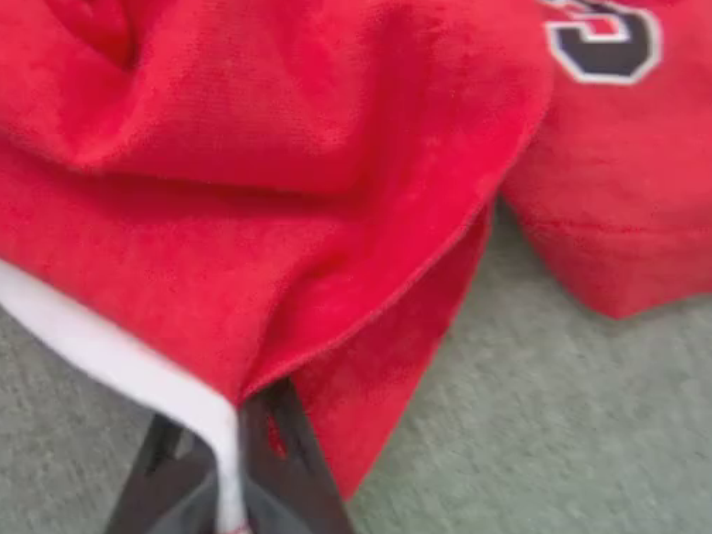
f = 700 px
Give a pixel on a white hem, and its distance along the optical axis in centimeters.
(x=65, y=331), 9.7 centimetres

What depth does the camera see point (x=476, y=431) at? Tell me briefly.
It's 13.1 centimetres away.

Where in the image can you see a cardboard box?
I can't answer that: there isn't a cardboard box in the photo.

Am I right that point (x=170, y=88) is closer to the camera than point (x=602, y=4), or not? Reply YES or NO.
YES

